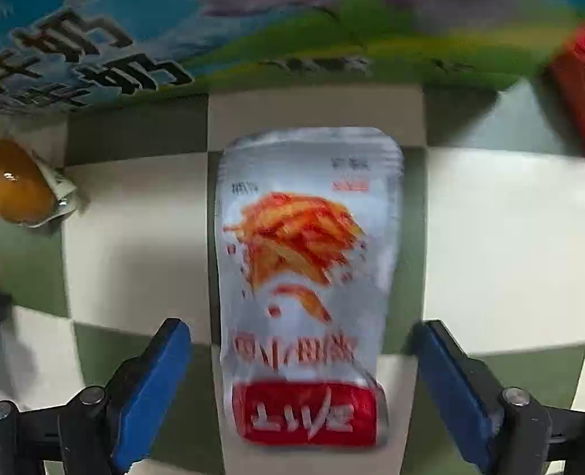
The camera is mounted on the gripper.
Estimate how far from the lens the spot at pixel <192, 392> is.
136mm
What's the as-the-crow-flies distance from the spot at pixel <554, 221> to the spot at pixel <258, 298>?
115mm
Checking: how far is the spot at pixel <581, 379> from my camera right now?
109mm
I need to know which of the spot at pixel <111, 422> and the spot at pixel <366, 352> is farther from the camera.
The spot at pixel <366, 352>
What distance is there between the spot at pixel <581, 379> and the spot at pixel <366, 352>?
109mm
